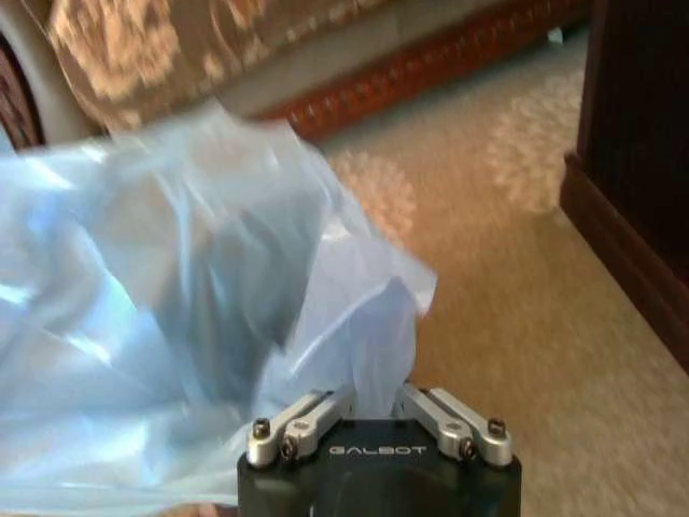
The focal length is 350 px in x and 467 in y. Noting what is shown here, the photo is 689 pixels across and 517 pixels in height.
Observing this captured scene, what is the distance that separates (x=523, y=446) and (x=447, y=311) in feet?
0.596

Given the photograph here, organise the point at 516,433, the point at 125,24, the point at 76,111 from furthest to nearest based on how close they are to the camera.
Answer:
1. the point at 76,111
2. the point at 125,24
3. the point at 516,433

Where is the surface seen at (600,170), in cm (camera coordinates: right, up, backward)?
(35.5, 9.9, -48.7)

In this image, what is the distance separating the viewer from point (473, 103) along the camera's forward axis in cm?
84.4

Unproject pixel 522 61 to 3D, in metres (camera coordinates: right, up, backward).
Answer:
(0.438, 0.380, -0.868)

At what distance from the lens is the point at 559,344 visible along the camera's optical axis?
46.5cm

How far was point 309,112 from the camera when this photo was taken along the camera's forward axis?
2.619 feet

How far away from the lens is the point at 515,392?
449 millimetres

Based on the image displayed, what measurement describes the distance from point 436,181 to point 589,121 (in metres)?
0.289

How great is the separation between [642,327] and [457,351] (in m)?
0.228

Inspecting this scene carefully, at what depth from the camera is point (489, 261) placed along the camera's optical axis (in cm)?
57.8

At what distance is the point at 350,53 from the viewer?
2.481ft

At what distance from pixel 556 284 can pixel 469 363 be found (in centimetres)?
16.0

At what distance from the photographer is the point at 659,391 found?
39.8 centimetres

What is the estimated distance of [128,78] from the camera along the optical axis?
0.653m

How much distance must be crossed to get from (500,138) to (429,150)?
0.492 feet

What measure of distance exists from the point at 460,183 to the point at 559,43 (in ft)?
1.433

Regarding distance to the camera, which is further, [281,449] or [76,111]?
[76,111]

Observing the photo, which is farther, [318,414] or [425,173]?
[425,173]

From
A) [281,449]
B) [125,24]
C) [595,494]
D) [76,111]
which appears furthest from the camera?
[76,111]

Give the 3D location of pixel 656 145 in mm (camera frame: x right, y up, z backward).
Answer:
(346, 100, -388)

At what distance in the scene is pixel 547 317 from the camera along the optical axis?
49.2 centimetres

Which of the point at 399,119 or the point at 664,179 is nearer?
the point at 664,179
